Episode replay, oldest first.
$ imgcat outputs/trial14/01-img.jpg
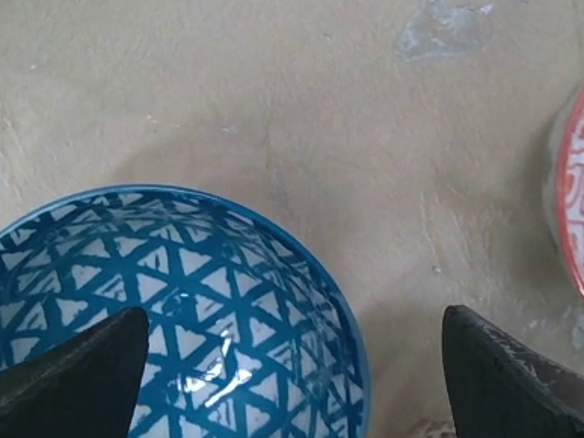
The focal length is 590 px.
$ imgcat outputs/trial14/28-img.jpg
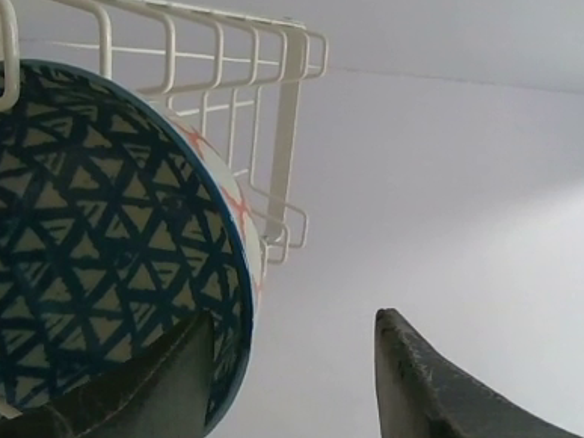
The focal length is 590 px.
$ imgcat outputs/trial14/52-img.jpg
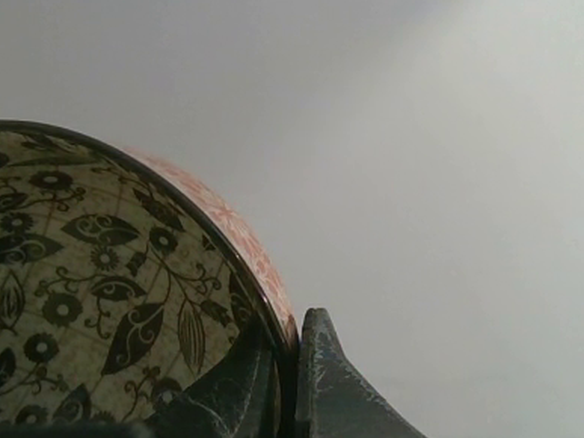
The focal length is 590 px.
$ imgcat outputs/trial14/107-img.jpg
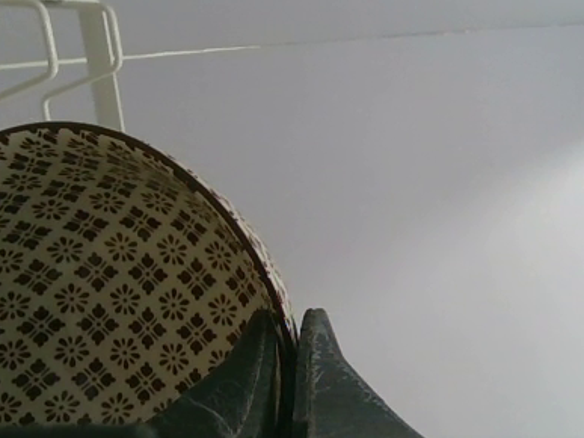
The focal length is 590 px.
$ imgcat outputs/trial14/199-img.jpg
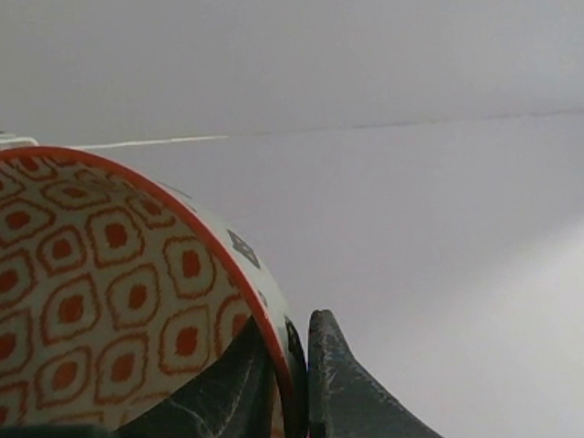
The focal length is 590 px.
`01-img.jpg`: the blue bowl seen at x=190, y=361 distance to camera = 20 centimeters.
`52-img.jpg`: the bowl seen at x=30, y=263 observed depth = 17 centimeters.
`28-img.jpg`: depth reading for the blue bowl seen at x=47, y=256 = 19 centimeters.
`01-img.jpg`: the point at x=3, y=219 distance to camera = 20 centimeters.
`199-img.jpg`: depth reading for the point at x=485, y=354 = 63 centimeters.
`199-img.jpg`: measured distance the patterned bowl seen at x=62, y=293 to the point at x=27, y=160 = 5 centimeters.
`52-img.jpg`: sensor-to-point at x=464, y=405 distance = 67 centimeters.
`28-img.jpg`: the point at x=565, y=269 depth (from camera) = 85 centimeters.
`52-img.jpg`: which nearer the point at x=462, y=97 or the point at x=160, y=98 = The point at x=160, y=98.
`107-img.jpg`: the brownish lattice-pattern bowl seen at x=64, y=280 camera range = 18 centimeters.
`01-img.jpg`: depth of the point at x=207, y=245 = 19 centimeters.
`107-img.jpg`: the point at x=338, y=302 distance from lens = 59 centimeters.
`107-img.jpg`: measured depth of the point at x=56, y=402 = 17 centimeters.
